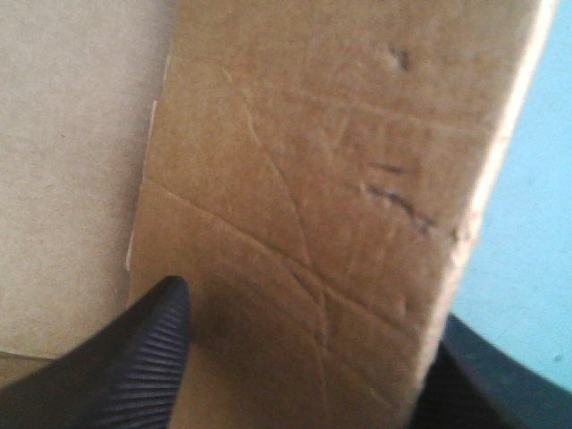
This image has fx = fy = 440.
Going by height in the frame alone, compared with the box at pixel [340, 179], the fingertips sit lower.
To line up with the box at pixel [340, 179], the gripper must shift right.
